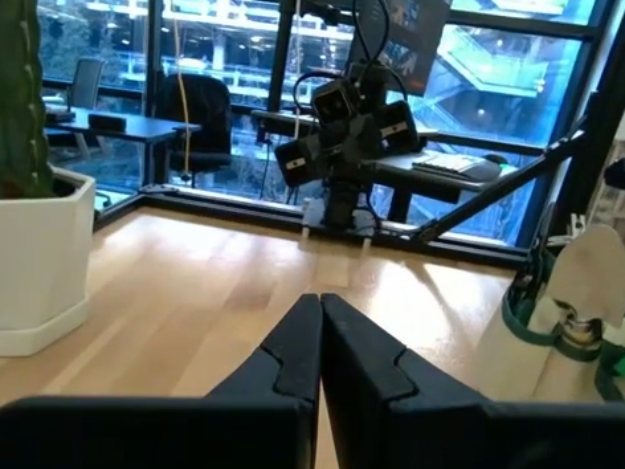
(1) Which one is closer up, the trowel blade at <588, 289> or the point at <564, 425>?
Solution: The point at <564, 425>.
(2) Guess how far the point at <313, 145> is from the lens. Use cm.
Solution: Roughly 60.0 cm.
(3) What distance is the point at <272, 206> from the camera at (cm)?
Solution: Roughly 85.6 cm.
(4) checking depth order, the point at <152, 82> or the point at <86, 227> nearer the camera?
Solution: The point at <86, 227>.
